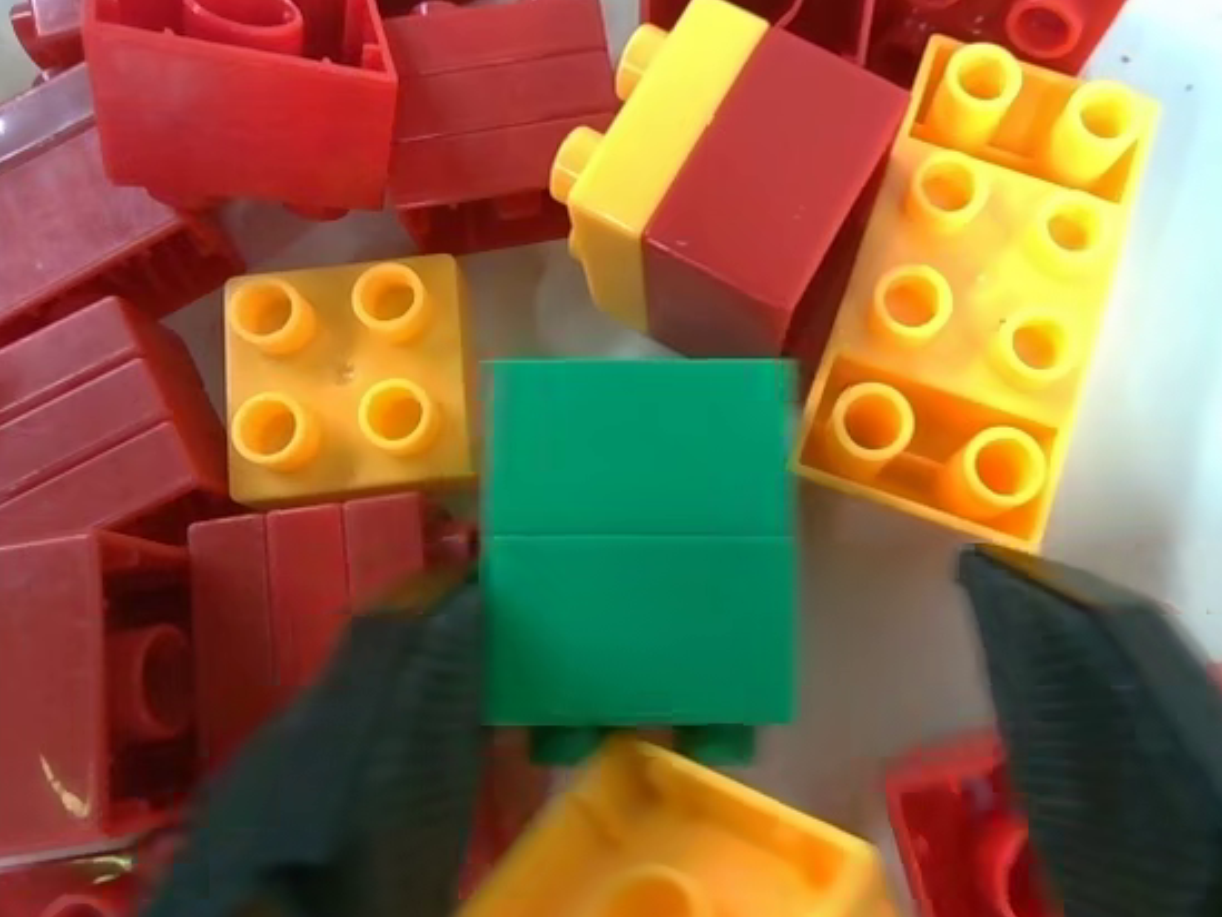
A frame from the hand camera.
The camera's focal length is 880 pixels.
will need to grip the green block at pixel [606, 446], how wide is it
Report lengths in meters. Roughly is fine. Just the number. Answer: 0.02
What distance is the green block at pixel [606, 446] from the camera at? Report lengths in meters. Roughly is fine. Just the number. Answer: 0.10
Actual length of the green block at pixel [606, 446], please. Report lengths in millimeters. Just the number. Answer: 32
